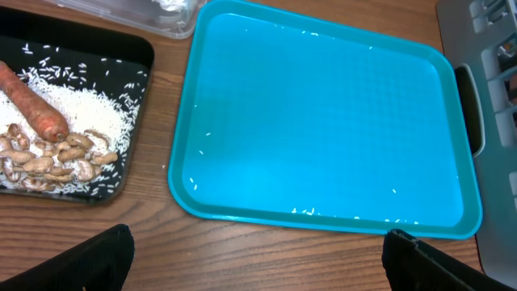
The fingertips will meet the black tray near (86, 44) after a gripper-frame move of 199 mm left, 46 mm up and 251 mm forward.
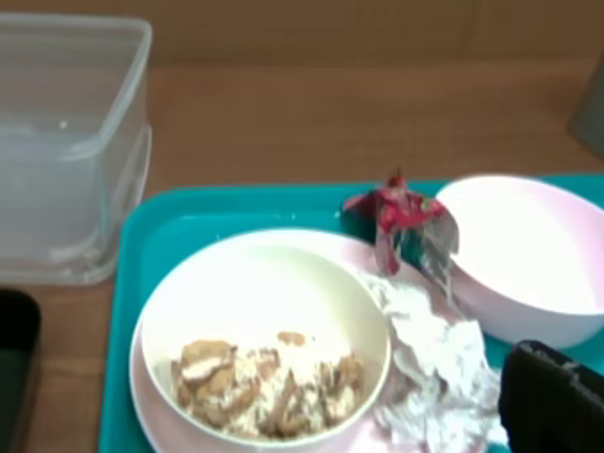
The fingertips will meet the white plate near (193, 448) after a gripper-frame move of 15 mm left, 157 mm down and 102 mm forward.
